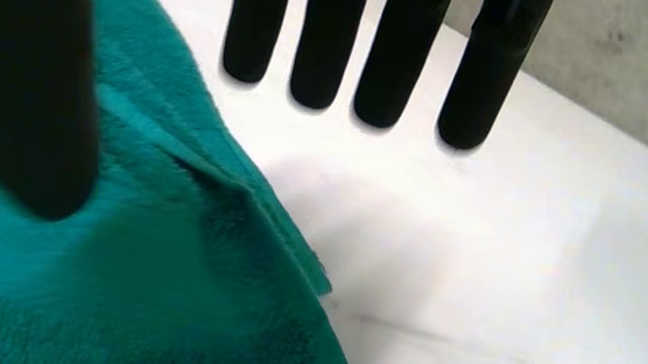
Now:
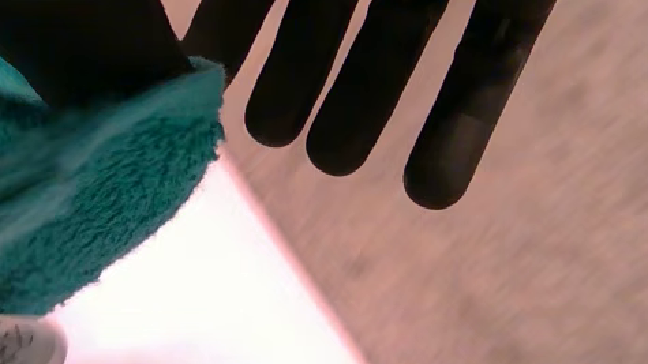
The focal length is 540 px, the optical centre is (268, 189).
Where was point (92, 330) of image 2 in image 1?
[391, 151]
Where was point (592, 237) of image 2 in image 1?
out of view
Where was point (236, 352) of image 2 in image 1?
[541, 153]
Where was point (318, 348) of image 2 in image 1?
[609, 142]
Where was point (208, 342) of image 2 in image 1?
[508, 148]
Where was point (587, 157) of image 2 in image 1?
out of view
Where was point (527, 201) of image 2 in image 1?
out of view
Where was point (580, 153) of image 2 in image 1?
out of view
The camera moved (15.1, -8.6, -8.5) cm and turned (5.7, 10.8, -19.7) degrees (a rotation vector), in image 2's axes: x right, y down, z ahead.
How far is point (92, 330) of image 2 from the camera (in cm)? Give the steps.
In image 1: (391, 151)
Lens distortion: small
Without the rotation = (391, 151) rotated by (-5.7, -10.8, 19.7) degrees = (285, 230)
Parallax in x = 285 - 92 = 193 px
Pixels from centre = 285 - 268 = 17 px
Depth = (focal length · move right - pixels from centre · move ahead) / parallax = (540 · 15.1 - 17 · (-8.5)) / 193 = (8154 - (-144.5)) / 193 = 8298.5 / 193 = 43.0 cm
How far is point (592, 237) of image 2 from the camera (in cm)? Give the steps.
In image 1: out of view, so can't triangulate
Depth by eye ≈ 56.7 cm
